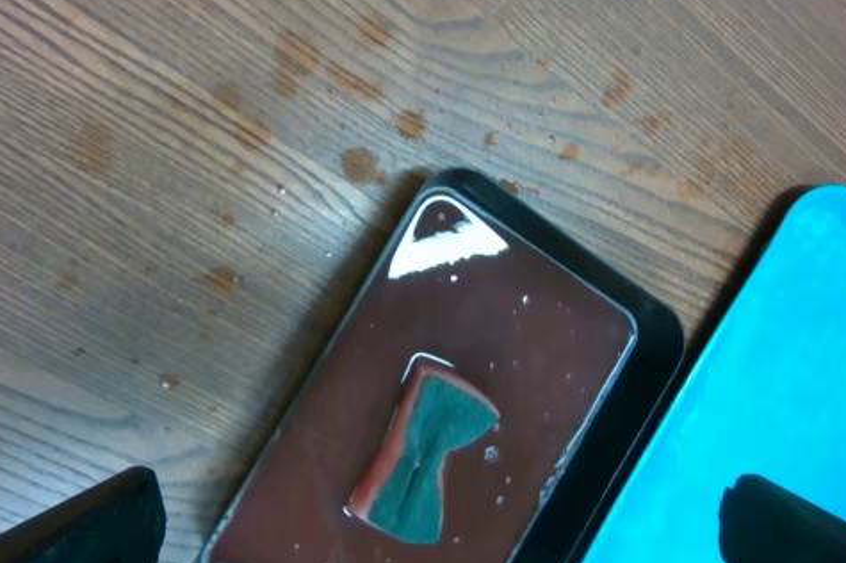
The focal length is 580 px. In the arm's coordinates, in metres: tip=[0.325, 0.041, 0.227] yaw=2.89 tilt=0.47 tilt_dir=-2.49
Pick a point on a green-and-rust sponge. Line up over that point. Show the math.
Green-and-rust sponge: pixel (444, 416)
Spot straight below the gripper: (315, 318)
Error right in the image ~ 0.068 m
Error up in the image ~ -0.054 m
Image right, in the arm's axes = (cos(yaw), sin(yaw)) = (cos(2.89), sin(2.89)) = (-0.969, 0.249)
Image up, in the arm's axes = (-sin(yaw), cos(yaw)) = (-0.249, -0.969)
Move = error right * image right + error up * image up = 0.068 * (-0.969, 0.249) + (-0.054) * (-0.249, -0.969) = (-0.052, 0.069) m
Goal = tip + move = (0.325, 0.041) + (-0.052, 0.069) = (0.273, 0.110) m
Distance to move = sqrt((-0.052)**2 + 0.069**2) = 0.086 m
Lined up to begin with (within 0.02 m)? 0.086 >= 0.02, so no
